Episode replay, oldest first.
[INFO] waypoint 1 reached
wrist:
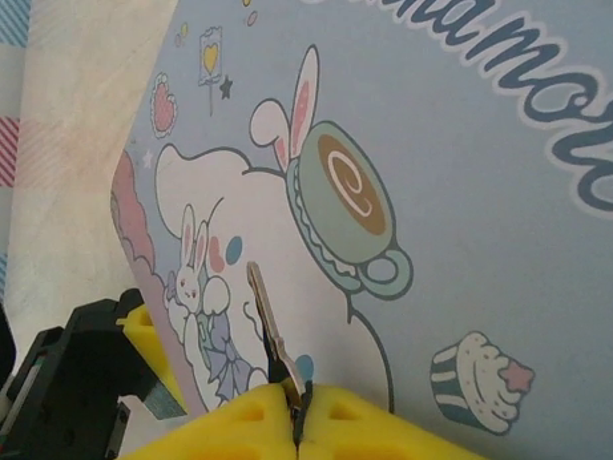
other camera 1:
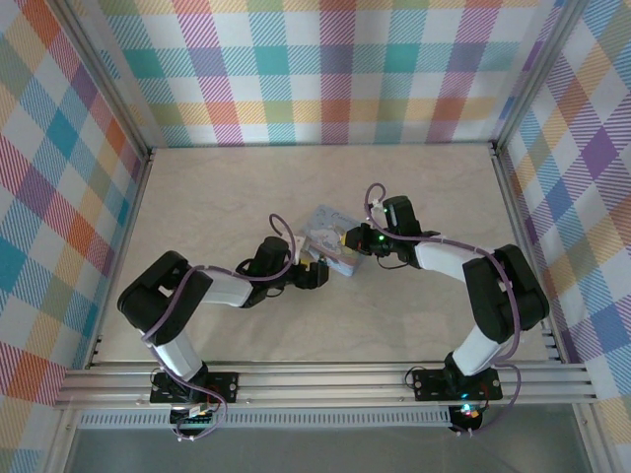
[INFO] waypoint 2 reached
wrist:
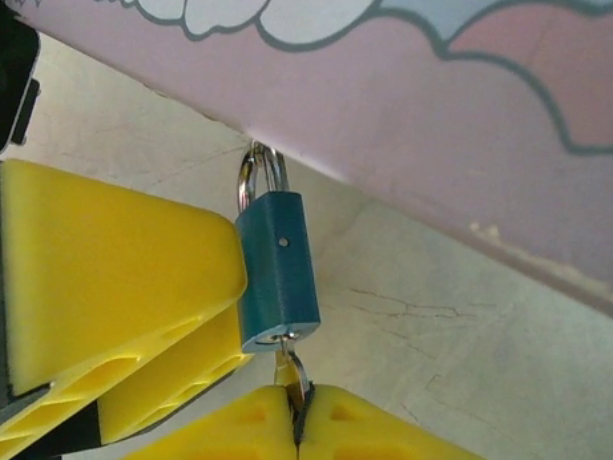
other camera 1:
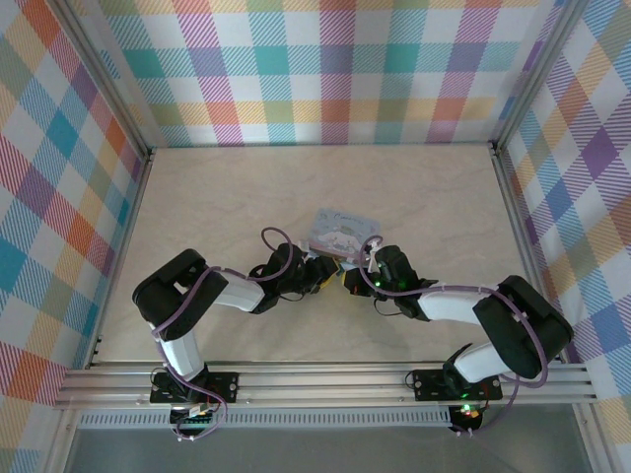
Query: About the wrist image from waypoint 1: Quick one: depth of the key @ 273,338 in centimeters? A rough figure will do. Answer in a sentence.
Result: The key @ 273,338 lies at roughly 11 cm from the camera.
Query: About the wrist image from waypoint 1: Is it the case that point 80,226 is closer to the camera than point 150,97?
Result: no
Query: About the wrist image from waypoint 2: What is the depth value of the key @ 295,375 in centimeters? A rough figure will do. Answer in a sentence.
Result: Seen from the camera, the key @ 295,375 lies at a depth of 9 cm.
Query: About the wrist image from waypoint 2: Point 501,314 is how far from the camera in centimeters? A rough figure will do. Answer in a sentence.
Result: Judging by eye, point 501,314 is 11 cm from the camera.
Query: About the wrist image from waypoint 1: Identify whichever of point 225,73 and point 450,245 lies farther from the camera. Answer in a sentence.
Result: Of point 225,73 and point 450,245, the one sitting further away is point 225,73.
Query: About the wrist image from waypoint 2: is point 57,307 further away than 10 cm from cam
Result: no
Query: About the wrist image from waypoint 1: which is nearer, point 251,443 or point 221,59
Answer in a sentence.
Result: In the comparison between point 251,443 and point 221,59, the closer to the camera is point 251,443.
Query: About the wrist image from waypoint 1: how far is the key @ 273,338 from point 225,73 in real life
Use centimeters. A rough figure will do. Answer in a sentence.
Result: The 3D distance between point 225,73 and the key @ 273,338 comes to 7 cm.
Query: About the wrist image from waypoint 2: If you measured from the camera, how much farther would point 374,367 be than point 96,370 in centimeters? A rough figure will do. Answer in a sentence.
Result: The distance from the camera to point 374,367 exceeds that to point 96,370 by 6 cm.
